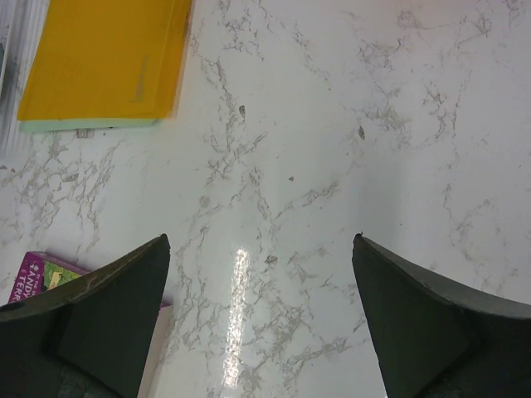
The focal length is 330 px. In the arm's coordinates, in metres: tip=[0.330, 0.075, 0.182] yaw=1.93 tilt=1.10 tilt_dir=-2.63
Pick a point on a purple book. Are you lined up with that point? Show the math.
Purple book: at (37, 274)
Where the gripper would land, going straight down: (313, 256)
Gap right in the picture ≈ -0.313 m
Gap up in the picture ≈ -0.015 m
Picture right, in the arm's axes = (cos(yaw), sin(yaw)) = (cos(1.93), sin(1.93)) = (-0.352, 0.936)
Picture up, in the arm's axes = (-sin(yaw), cos(yaw)) = (-0.936, -0.352)
Move = gap right × picture right + gap up × picture up = -0.313 × (-0.352, 0.936) + (-0.015) × (-0.936, -0.352) = (0.124, -0.288) m
Goal = tip + move = (0.330, 0.075) + (0.124, -0.288) = (0.454, -0.213) m
Distance to move = √(0.124² + (-0.288)²) = 0.314 m
Lined up (within 0.02 m)? 0.314 ≥ 0.02, so no
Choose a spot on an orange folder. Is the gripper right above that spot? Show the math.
Orange folder: at (104, 58)
Where the gripper would land, going straight down: (313, 256)
Gap right in the picture ≈ -0.243 m
Gap up in the picture ≈ 0.245 m
Picture right, in the arm's axes = (cos(yaw), sin(yaw)) = (cos(1.93), sin(1.93)) = (-0.352, 0.936)
Picture up, in the arm's axes = (-sin(yaw), cos(yaw)) = (-0.936, -0.352)
Move = gap right × picture right + gap up × picture up = -0.243 × (-0.352, 0.936) + 0.245 × (-0.936, -0.352) = (-0.144, -0.314) m
Goal = tip + move = (0.330, 0.075) + (-0.144, -0.314) = (0.186, -0.239) m
Distance to move = √((-0.144)² + (-0.314)²) = 0.345 m
Lined up (within 0.02 m)? 0.345 ≥ 0.02, so no
